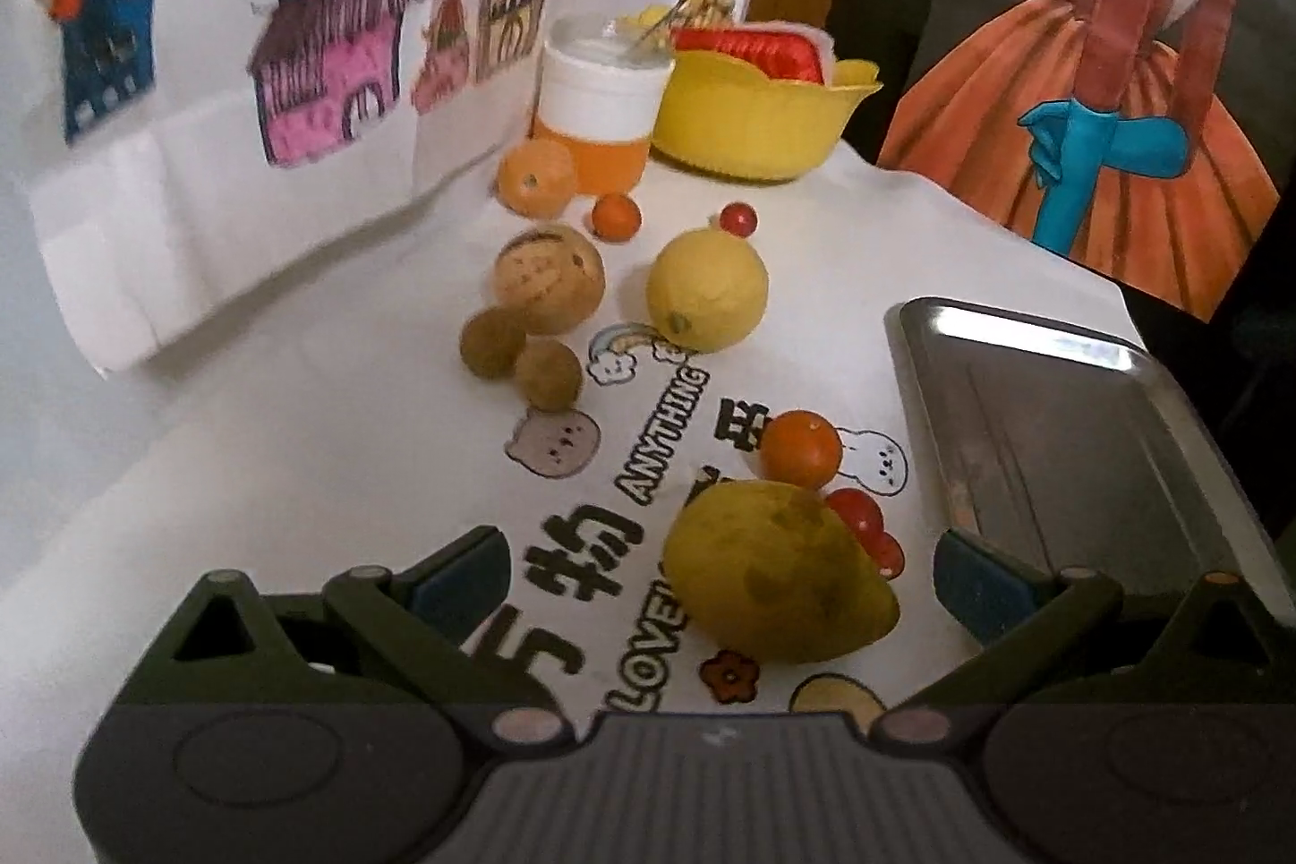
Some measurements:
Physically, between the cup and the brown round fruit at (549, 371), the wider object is the cup.
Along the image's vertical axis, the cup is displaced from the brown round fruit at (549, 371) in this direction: up.
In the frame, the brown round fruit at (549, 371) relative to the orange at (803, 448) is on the left.
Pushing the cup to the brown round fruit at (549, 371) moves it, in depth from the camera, closer
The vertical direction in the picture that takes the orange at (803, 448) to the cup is up.
